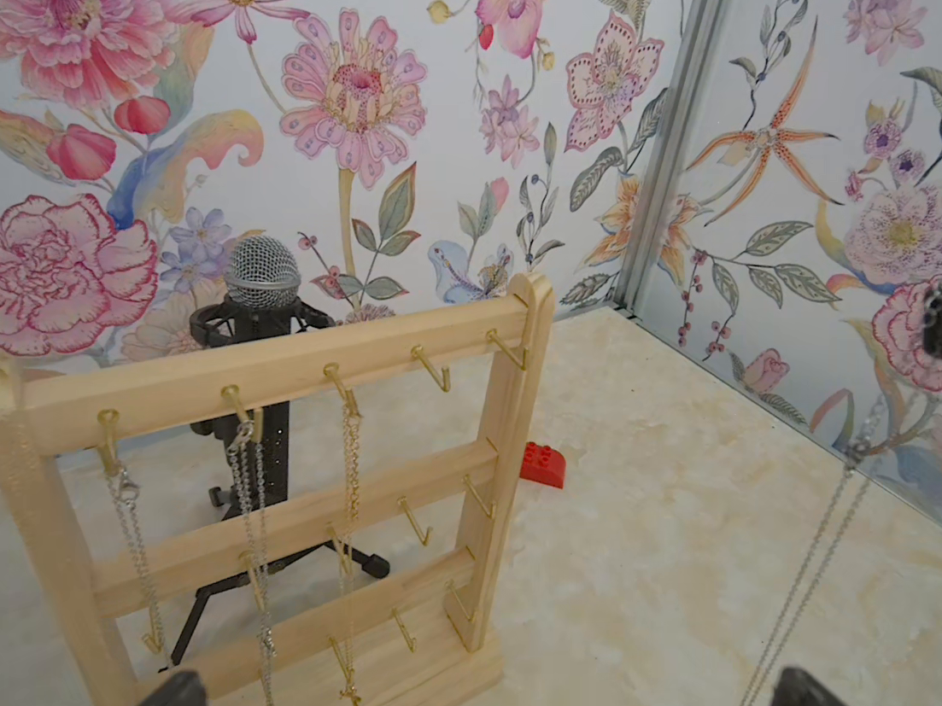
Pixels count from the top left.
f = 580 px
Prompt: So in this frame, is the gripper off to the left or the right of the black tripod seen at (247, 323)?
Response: right

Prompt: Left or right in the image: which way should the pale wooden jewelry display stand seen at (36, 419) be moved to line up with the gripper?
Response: right

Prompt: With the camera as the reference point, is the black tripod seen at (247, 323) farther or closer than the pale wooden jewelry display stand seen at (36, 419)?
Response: farther

